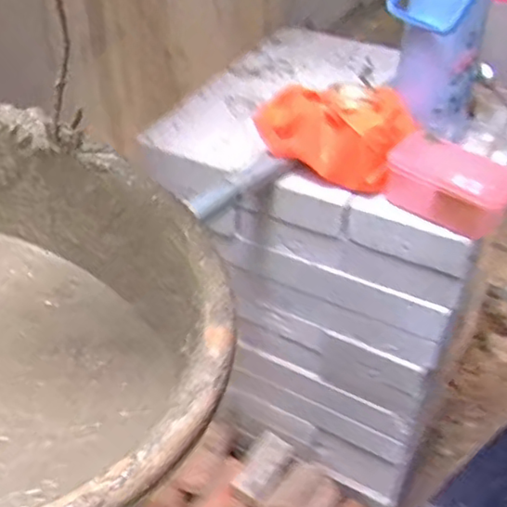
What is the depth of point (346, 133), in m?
0.999
